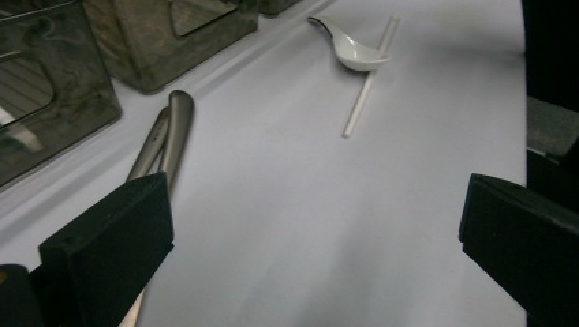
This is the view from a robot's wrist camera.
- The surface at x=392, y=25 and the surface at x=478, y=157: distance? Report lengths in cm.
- About 20.7 centimetres
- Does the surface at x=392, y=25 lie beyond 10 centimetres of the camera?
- Yes
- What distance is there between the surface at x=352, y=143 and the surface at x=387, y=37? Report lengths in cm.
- About 18.0 centimetres
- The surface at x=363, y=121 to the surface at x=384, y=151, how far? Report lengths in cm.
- About 3.2 centimetres
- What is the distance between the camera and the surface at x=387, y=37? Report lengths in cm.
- About 32.5 centimetres
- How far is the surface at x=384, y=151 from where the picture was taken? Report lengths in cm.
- About 21.0 centimetres
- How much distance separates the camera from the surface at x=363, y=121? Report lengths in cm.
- About 23.0 centimetres
